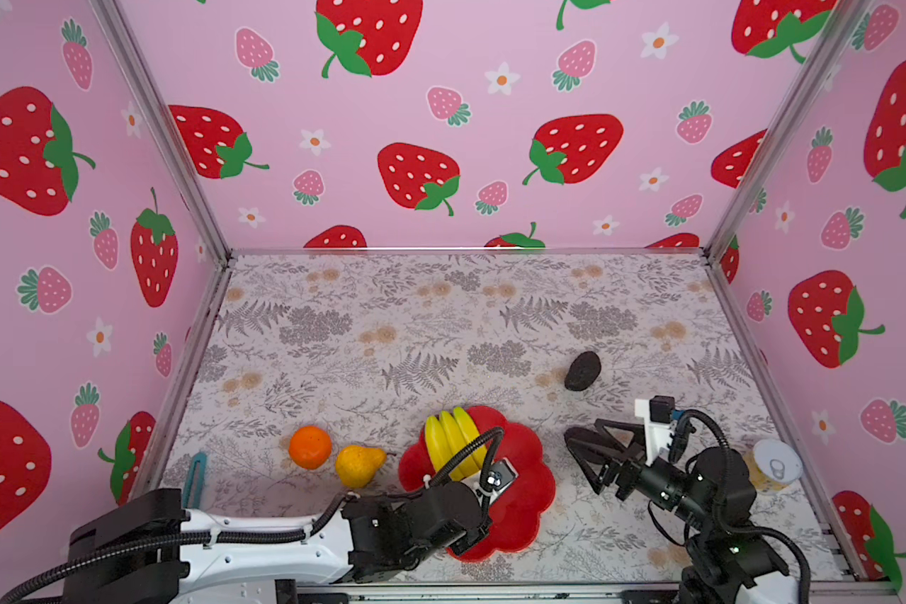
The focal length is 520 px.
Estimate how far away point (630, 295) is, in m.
1.17
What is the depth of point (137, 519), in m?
0.45
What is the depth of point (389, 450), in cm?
92.8
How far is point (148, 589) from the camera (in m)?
0.41
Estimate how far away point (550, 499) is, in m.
0.83
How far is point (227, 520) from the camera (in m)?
0.49
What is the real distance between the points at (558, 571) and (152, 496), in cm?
60.6
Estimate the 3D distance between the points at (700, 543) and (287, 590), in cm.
53.0
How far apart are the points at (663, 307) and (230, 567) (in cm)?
98.6
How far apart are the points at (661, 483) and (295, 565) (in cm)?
47.8
